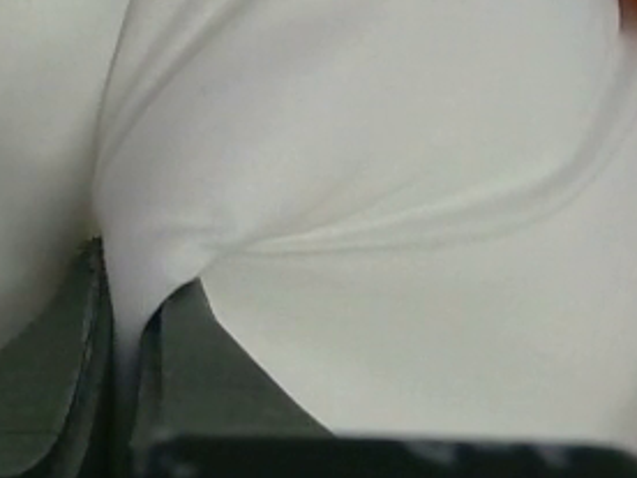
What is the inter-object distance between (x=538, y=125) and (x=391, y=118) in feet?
0.15

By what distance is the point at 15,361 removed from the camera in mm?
91

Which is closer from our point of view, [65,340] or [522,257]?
[65,340]

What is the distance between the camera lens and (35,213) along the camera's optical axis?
13.9cm

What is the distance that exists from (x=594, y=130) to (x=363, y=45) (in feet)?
0.23

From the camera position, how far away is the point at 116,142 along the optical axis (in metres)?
0.14

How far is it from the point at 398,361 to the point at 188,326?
76 mm

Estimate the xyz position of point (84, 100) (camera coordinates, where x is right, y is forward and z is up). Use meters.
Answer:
(-0.037, 0.140, 0.022)

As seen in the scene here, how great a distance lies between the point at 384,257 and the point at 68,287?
6.9cm

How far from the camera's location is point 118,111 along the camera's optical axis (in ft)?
0.46

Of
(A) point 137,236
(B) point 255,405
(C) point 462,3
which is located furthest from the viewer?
(C) point 462,3

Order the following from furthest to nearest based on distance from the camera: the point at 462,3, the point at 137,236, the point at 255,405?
the point at 462,3, the point at 137,236, the point at 255,405

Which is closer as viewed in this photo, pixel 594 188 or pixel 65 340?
pixel 65 340

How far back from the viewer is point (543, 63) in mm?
197

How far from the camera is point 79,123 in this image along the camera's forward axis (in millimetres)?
141

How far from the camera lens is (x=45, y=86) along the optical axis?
0.447ft

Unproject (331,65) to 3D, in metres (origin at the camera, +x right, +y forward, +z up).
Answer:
(0.002, 0.156, 0.030)

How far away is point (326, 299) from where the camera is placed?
0.532ft

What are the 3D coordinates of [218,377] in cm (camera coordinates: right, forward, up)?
(-1.0, 9.0, -1.3)

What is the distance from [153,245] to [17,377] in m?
0.04

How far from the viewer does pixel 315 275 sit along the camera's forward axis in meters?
0.16
